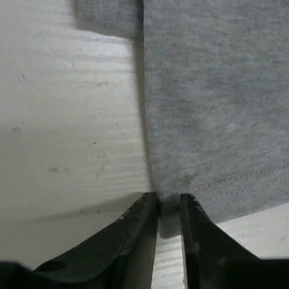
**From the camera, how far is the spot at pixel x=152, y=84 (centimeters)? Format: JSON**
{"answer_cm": 14.3}

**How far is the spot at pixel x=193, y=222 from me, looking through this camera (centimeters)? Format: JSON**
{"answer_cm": 10.3}

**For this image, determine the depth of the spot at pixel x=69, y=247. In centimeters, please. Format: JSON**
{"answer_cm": 14.5}

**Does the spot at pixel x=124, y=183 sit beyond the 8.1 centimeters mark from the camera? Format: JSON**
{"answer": true}

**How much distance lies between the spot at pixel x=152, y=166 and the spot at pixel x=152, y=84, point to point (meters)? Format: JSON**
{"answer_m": 0.034}

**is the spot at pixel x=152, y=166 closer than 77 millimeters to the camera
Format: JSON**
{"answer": false}

